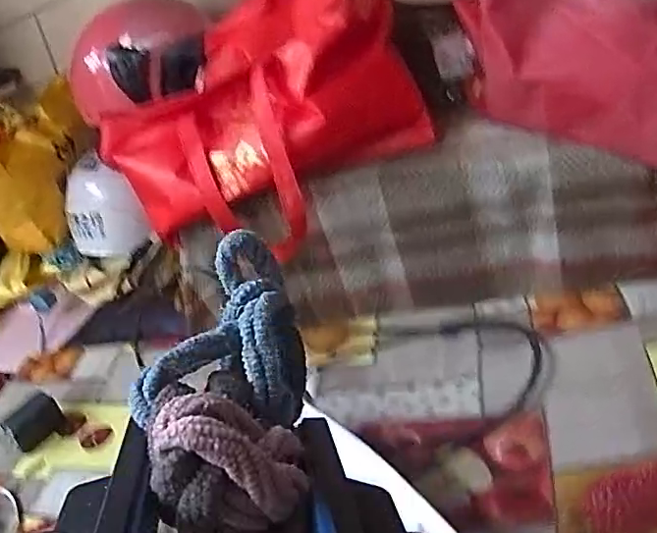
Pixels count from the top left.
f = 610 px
Operator: Tell me how far into the scene the surface at (565, 186) sits, measured from the camera. Answer in cm.
Robot: 61.1 cm.
Operator: The surface at (469, 42): more than 30 cm from the lens or not? Return a boolean.
Robot: True
Operator: Is the surface at (595, 138) nearer to the point the photo was taken from than the surface at (274, 205)? Return a boolean.
Robot: True
